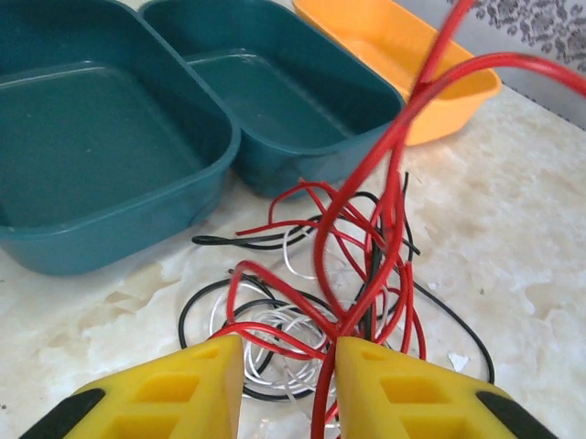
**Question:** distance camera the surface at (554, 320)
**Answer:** 0.279 m.

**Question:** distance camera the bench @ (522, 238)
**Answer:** 0.333 m.

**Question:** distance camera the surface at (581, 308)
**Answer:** 0.293 m.

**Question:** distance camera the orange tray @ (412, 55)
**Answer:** 0.467 m.

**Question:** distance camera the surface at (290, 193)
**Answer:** 0.282 m.

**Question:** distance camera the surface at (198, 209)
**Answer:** 0.237 m.

